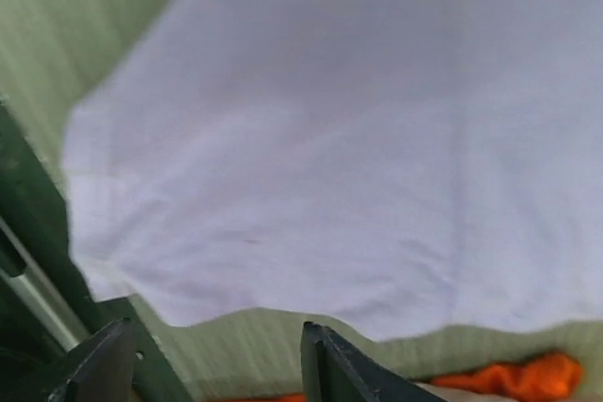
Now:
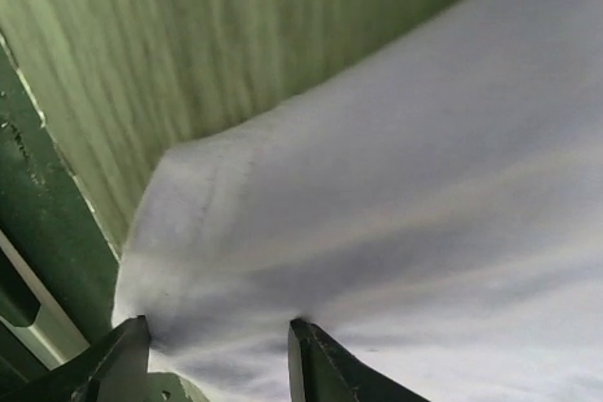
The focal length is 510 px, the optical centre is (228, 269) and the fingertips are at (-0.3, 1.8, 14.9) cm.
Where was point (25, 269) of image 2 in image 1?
[13, 237]
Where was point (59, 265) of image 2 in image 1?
[37, 232]
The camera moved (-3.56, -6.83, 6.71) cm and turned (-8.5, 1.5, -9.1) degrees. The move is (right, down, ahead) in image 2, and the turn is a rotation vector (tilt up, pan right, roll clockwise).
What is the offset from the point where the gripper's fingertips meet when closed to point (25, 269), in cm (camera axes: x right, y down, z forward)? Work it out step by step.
In image 1: (13, 237)
Lens distortion: small
With the camera's turn undone = (13, 237) rotated by (8.5, -1.5, 9.1) degrees = (6, 123)
Disparity in y = 123 - 269 = -146 px
Pixels from centre = 123 - 269 = -146 px
Depth = (focal length · move down - pixels from centre · move ahead) / disparity = (510 · (-6.83) - (-146) · 6.71) / (-146) = (-3483.3 - (-979.66)) / (-146) = -2503.64 / (-146) = 17.1 cm
Right of the camera = (x - centre x) · depth / focal length = (25 - 228) · 17.1 / 510 = -6.8 cm
Down from the camera = (y - centre y) · depth / focal length = (269 - 269) · 17.1 / 510 = 0.0 cm
Offset = (right, down, depth) - fingertips = (-6.8, 0.0, 17.1) - (-0.3, 1.8, 14.9) = (-6.5, -1.8, 2.2) cm
Between the fingers? no
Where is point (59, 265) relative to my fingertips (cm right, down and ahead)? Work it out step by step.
In image 1: (37, 232)
Lens distortion: small
With the camera's turn undone = (37, 232) rotated by (8.5, -1.5, 9.1) degrees = (31, 122)
Disparity in y = 122 - 265 = -143 px
Pixels from centre = 122 - 269 = -147 px
Depth = (focal length · move down - pixels from centre · move ahead) / disparity = (510 · (-6.83) - (-147) · 6.71) / (-143) = (-3483.3 - (-986.37)) / (-143) = -2496.93 / (-143) = 17.5 cm
Right of the camera = (x - centre x) · depth / focal length = (59 - 228) · 17.5 / 510 = -5.8 cm
Down from the camera = (y - centre y) · depth / focal length = (265 - 269) · 17.5 / 510 = -0.1 cm
Offset = (right, down, depth) - fingertips = (-5.8, -0.1, 17.5) - (-0.3, 1.8, 14.9) = (-5.5, -1.9, 2.6) cm
Between the fingers? no
